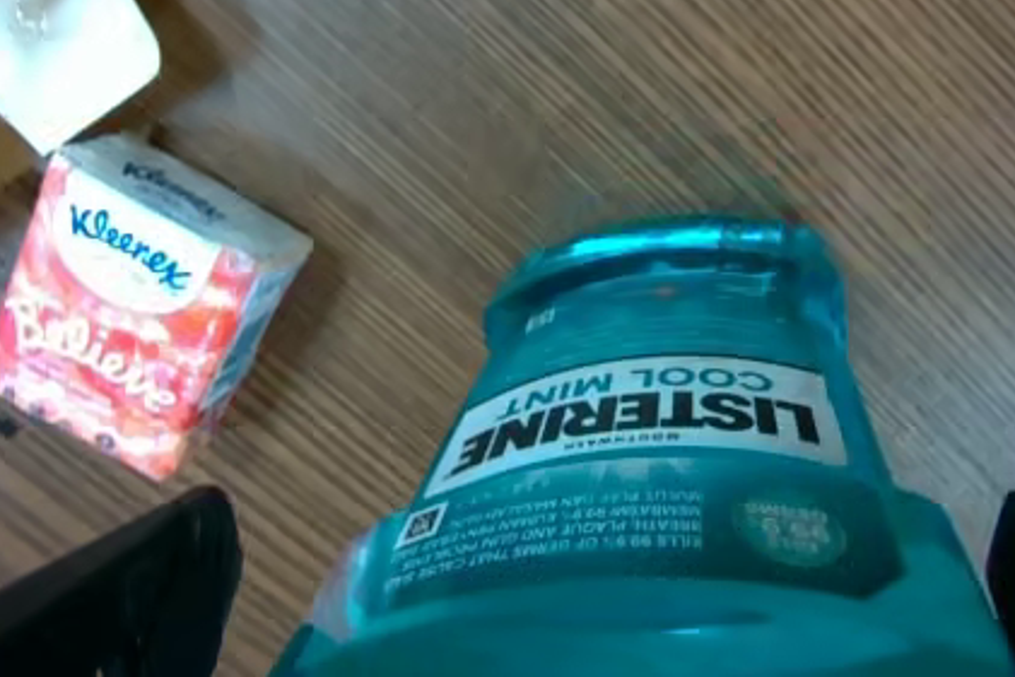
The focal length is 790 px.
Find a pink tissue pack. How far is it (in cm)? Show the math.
Position in the image: (126, 302)
Edge pixels: (63, 427), (198, 172)
Apparent span = sqrt((198 - 63)**2 + (427 - 172)**2) = 289 px
Actual span ~ 7.1 cm
Distance = focal length * actual span / apparent span = 790 * 7.1 / 289 = 19.4 cm
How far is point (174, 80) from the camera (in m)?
0.191
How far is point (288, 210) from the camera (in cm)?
19.9
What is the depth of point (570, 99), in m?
0.183
